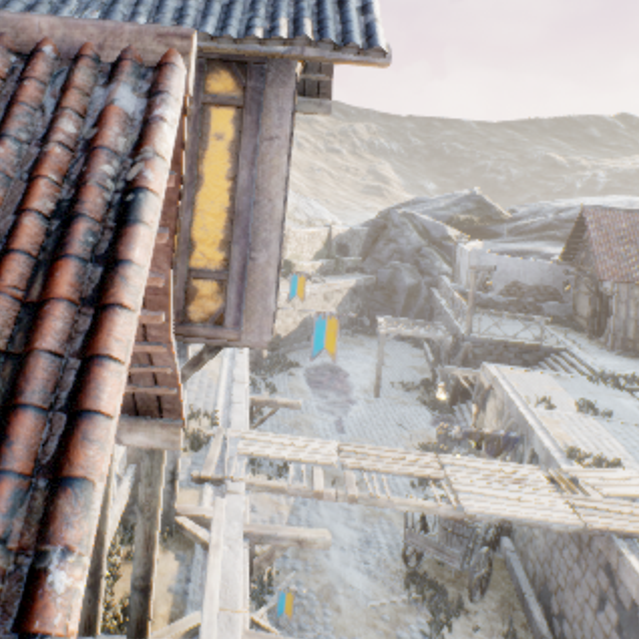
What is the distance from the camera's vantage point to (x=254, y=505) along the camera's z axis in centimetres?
1913

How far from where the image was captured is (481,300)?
3539 cm

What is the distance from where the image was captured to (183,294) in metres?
6.61

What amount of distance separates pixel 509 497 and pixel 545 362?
16704mm

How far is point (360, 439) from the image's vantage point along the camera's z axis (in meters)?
25.0

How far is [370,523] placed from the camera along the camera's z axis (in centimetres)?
1914

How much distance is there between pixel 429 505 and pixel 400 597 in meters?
4.35

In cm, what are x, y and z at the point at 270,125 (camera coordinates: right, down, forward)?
(-51, -202, 641)

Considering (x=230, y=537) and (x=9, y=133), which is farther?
(x=230, y=537)

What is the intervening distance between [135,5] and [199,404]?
39.1ft

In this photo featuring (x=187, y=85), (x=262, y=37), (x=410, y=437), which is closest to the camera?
(x=187, y=85)

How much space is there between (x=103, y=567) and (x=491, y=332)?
965 inches

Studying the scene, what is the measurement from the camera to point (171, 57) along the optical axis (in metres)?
2.95

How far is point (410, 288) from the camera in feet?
139

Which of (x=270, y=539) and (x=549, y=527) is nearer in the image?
(x=270, y=539)

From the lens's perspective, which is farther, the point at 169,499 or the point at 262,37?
the point at 169,499

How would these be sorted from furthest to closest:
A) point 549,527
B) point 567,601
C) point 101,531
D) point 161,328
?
point 567,601 > point 549,527 > point 101,531 > point 161,328

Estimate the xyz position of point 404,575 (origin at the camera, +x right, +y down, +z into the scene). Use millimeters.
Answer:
(1901, 5847, 16983)

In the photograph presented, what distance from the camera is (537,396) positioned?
2079 cm

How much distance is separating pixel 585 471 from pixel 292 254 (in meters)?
27.5

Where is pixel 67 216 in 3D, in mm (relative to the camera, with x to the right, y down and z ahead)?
(-1035, -423, 2514)

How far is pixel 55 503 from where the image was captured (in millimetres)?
2024

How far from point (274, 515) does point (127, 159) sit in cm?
1710
